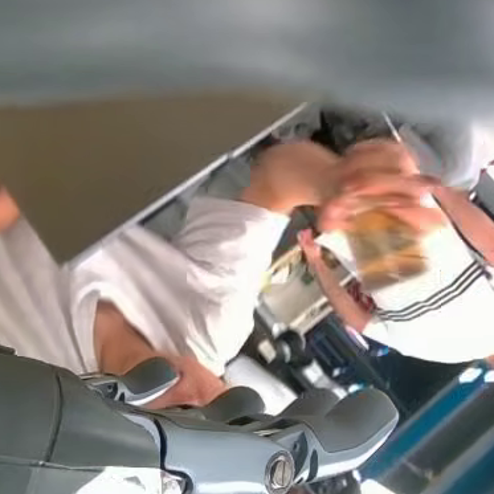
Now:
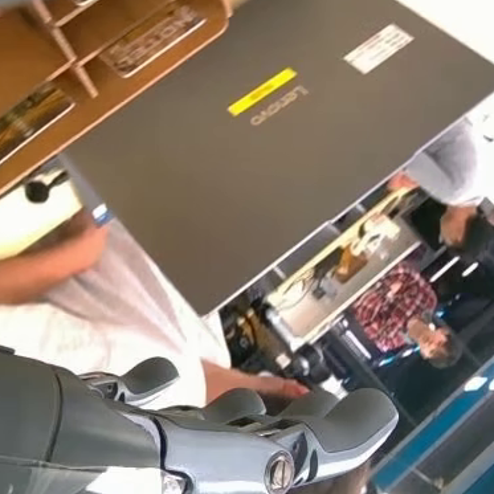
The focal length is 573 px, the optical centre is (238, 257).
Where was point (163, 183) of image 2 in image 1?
[36, 113]
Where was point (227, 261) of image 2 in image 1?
[96, 202]
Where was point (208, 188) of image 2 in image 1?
[86, 119]
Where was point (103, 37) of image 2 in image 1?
out of view
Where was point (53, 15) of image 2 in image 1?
out of view
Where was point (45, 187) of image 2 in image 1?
out of view
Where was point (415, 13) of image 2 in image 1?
out of view
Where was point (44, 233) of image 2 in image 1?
out of view
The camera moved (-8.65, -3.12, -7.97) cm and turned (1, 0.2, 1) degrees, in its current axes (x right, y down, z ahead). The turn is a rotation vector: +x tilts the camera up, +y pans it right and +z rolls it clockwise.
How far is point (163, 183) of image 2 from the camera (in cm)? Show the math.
In image 1: (36, 113)
Lens distortion: small
Corrected for the turn = (36, 113) rotated by (-1, -0.2, -1) degrees = (32, 127)
Shift in x = 32 - 163 = -131 px
Pixels from centre = 32 - 238 = -206 px
Depth = (focal length * move right - pixels from centre * move ahead) / shift = (573 * (-8.65) - (-206) * (-7.97)) / (-131) = (-4956.45 - 1641.82) / (-131) = -6598.27 / (-131) = 50.4 cm
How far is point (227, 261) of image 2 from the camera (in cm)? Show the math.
In image 1: (96, 202)
Lens distortion: small
Corrected for the turn = (96, 202) rotated by (-1, -0.2, -1) degrees = (93, 215)
Shift in x = 93 - 227 = -134 px
Pixels from centre = 93 - 238 = -145 px
Depth = (focal length * move right - pixels from centre * move ahead) / shift = (573 * (-8.65) - (-145) * (-7.97)) / (-134) = (-4956.45 - 1155.65) / (-134) = -6112.1 / (-134) = 45.6 cm
